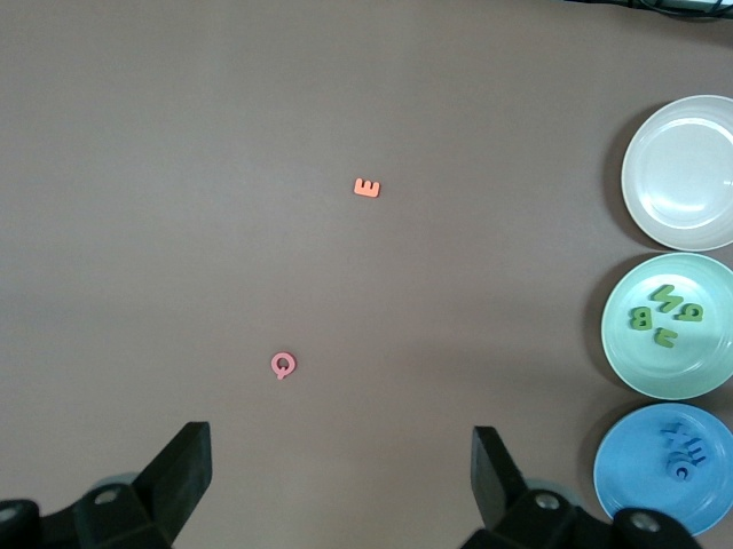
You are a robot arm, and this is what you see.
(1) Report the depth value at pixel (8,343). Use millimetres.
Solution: 638 mm
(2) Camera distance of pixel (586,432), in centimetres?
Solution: 62.5 cm
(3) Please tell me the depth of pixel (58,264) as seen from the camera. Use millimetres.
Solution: 626 mm
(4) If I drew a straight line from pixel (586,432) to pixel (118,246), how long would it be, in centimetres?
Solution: 71.3 cm
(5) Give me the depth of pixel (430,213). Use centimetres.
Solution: 60.5 cm
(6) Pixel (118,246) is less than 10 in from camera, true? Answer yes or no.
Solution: no
